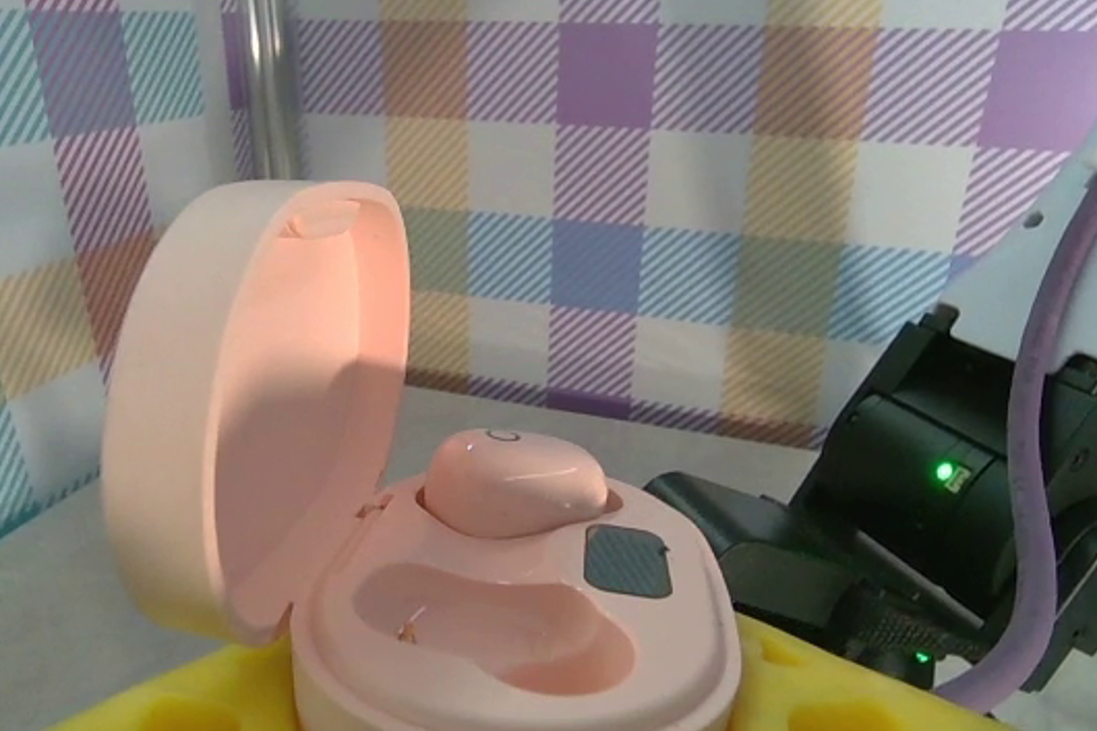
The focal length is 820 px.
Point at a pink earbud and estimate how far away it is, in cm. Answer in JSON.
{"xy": [497, 485], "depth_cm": 8.6}
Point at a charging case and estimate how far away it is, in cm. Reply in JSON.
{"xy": [508, 698], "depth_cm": 5.7}
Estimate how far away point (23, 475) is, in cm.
60.8
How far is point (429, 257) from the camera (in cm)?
84.3
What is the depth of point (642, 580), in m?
0.076
